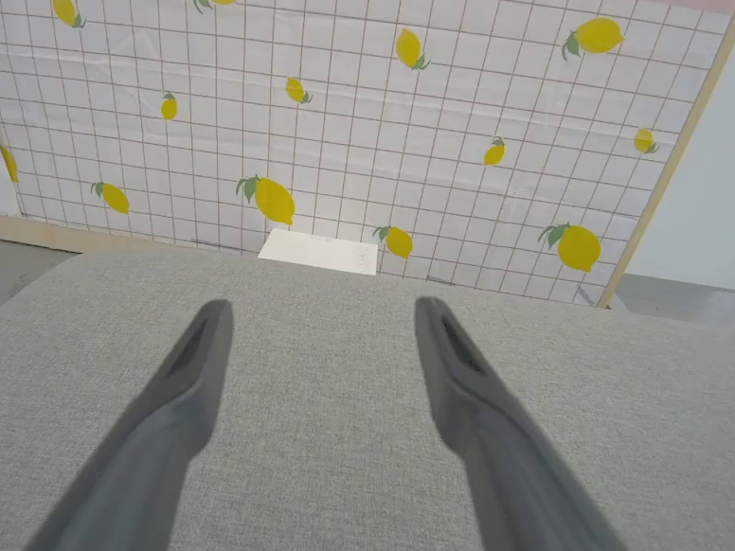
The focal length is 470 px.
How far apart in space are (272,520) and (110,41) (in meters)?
0.870

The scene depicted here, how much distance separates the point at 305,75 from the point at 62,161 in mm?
545

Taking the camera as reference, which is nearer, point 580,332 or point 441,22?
point 580,332

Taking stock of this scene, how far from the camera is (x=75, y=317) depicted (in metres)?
0.320

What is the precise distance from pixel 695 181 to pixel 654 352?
2.824ft

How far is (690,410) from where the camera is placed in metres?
0.322

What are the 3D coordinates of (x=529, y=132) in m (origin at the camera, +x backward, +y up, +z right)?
(-0.831, 0.247, 0.275)

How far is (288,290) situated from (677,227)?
1.055 m

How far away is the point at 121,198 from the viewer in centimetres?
92.4

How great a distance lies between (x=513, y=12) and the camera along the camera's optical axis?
2.427 feet

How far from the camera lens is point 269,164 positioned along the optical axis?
2.859ft

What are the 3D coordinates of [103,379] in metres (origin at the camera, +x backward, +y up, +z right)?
(-0.267, -0.065, -0.164)

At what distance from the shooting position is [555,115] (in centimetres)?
81.6

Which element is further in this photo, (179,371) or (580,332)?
(580,332)

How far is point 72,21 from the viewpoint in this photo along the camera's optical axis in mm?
742

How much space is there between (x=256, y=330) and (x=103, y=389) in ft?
0.352

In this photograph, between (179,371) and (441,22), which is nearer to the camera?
(179,371)

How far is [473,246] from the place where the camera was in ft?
3.100

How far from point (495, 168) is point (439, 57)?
219mm

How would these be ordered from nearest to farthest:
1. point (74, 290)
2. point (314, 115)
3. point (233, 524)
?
point (233, 524) → point (74, 290) → point (314, 115)

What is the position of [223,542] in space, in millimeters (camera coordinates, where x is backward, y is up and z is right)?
(-195, -119, -64)

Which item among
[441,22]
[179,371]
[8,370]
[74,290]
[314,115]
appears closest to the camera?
[179,371]

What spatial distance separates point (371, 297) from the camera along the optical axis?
394 millimetres
